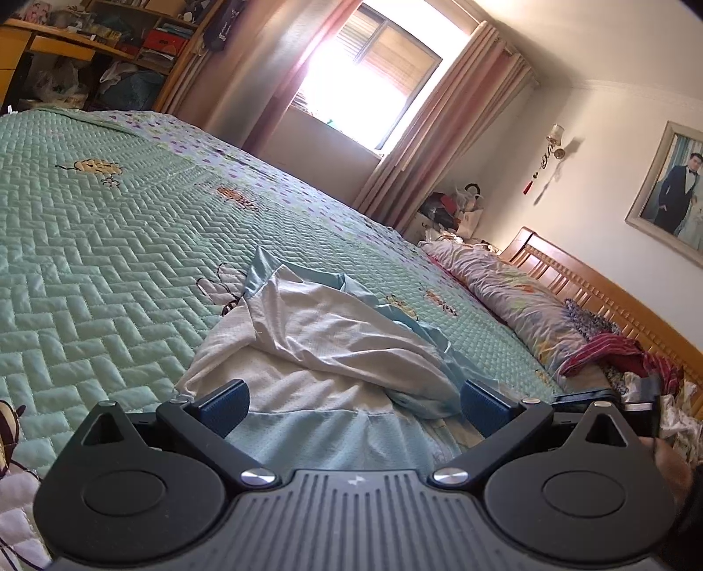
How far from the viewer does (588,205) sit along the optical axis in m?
1.64

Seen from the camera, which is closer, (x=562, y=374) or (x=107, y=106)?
(x=562, y=374)

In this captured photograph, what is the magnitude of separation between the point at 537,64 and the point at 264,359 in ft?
10.39

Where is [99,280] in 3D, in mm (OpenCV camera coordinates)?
(-205, -19, 202)

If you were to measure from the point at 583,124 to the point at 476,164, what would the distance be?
3.366ft

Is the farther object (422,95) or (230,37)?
(422,95)

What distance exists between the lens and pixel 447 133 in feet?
7.45

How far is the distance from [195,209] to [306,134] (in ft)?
6.55

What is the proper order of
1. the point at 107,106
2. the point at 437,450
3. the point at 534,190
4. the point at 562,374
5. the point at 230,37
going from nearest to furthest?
the point at 437,450 < the point at 562,374 < the point at 107,106 < the point at 230,37 < the point at 534,190

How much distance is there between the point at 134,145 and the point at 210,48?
1.60m

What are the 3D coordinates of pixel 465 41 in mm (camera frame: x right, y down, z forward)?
(919, -2235, 2008)

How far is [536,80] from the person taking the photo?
2.16 meters

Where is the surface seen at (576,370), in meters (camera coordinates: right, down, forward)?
(0.702, 0.215, 0.864)

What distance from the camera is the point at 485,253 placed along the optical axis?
64.08 inches

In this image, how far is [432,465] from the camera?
0.791 ft

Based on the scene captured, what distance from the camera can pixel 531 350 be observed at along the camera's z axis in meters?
1.07

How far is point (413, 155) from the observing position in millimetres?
2284

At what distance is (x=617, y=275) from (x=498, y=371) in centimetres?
136.2

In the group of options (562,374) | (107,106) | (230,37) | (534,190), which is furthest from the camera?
(534,190)

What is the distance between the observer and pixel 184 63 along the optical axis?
136.4 cm

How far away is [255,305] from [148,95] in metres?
2.00

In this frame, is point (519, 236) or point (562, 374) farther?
point (519, 236)

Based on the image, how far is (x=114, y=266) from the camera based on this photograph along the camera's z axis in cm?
22.7
